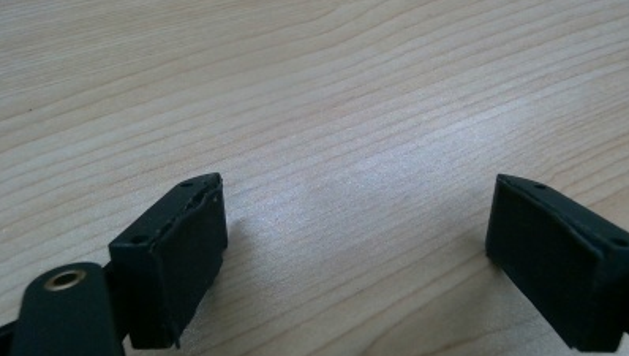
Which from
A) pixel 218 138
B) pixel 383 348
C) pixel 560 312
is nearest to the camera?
pixel 560 312

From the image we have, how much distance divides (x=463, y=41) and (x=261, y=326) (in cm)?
13.3

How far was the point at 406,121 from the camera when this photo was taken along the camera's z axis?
12.3cm

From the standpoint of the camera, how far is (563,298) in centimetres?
6.4

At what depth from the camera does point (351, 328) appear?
0.09 meters

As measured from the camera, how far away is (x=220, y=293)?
0.10 m

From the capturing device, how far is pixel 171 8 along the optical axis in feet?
0.51

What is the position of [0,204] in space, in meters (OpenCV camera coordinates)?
(-0.099, 0.008, 0.110)

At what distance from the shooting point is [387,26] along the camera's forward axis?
0.481ft

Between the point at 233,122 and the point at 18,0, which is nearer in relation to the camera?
the point at 233,122

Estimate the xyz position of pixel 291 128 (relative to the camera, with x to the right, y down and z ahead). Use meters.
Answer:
(-0.008, -0.017, 0.122)

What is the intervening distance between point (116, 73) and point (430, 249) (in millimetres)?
133

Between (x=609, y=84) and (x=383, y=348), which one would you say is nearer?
(x=383, y=348)

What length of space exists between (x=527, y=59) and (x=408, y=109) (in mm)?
58

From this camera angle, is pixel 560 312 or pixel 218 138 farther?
pixel 218 138

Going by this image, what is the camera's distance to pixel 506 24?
14.6cm

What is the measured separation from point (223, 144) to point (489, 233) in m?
0.09

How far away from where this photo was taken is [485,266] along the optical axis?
0.10 meters

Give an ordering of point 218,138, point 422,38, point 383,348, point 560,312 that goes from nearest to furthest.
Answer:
point 560,312
point 383,348
point 218,138
point 422,38

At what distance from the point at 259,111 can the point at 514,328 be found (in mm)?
104

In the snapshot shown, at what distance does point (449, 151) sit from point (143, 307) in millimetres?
100

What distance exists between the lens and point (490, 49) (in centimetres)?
13.9

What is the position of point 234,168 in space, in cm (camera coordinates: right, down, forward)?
(-2.6, -0.3, 11.5)
